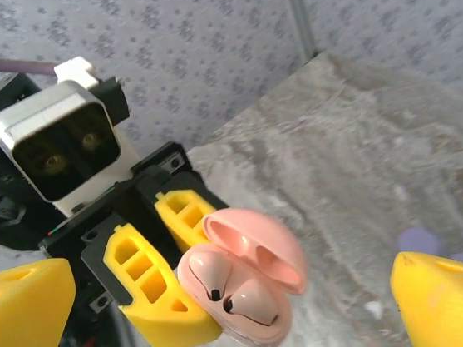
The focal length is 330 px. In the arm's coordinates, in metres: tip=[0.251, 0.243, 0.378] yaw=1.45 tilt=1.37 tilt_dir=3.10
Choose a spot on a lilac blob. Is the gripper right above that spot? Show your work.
Lilac blob: at (419, 240)
Where the gripper would land: (267, 317)
Offset right in the image ≈ 0.127 m
Offset up in the image ≈ 0.198 m
Image right, in the arm's axes = (cos(yaw), sin(yaw)) = (cos(1.45), sin(1.45)) = (0.121, 0.993)
Image up, in the arm's axes = (-sin(yaw), cos(yaw)) = (-0.993, 0.121)
Move = offset right × image right + offset up × image up = 0.127 × (0.121, 0.993) + 0.198 × (-0.993, 0.121) = (-0.181, 0.150) m
New position = tip + move = (0.251, 0.243) + (-0.181, 0.150) = (0.070, 0.393) m
Length of the move = √((-0.181)² + 0.150²) = 0.235 m
Lined up (within 0.02 m)? 0.235 ≥ 0.02, so no
